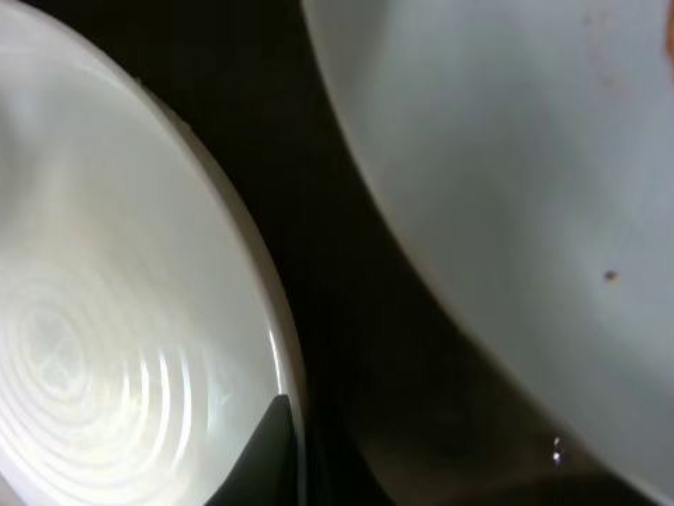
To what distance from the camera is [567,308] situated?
0.246 feet

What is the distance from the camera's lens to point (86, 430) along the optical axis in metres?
0.134

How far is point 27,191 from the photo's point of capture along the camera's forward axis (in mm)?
124

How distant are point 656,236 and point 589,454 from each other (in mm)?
39

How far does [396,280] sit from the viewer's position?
3.46 inches

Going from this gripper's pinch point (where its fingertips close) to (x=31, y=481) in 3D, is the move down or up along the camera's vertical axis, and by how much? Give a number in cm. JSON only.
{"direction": "down", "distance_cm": 4.5}

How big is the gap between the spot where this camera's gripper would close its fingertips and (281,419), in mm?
16

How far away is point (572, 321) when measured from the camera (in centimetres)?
7.5

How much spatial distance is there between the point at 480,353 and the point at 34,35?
12.2 cm

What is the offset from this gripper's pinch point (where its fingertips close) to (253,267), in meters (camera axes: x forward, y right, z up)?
(0.002, -0.010, 0.031)

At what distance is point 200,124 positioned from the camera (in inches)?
3.83

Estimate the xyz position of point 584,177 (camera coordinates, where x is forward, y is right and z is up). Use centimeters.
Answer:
(6.9, 3.6, 1.1)

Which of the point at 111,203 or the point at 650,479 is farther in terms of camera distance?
the point at 111,203

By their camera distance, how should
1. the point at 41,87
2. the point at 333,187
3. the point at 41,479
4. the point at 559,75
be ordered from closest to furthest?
1. the point at 559,75
2. the point at 333,187
3. the point at 41,87
4. the point at 41,479

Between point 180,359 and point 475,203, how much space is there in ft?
0.263

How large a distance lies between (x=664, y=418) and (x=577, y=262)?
2.7 cm

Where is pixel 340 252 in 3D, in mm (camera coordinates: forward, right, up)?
(91, 0, 0)

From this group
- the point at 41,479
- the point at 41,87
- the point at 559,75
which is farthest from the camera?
the point at 41,479

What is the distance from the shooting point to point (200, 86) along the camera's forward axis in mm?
96

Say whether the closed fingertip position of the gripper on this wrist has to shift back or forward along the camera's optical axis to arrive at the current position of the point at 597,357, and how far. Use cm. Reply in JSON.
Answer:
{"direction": "back", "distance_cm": 1.9}

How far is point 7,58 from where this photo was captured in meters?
0.108

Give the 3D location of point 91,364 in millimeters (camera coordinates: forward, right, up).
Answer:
(127, -71, -33)

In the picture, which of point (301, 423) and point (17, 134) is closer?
point (301, 423)

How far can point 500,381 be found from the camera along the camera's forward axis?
8.4cm

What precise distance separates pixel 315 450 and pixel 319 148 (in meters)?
0.054

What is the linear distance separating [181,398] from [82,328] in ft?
0.126
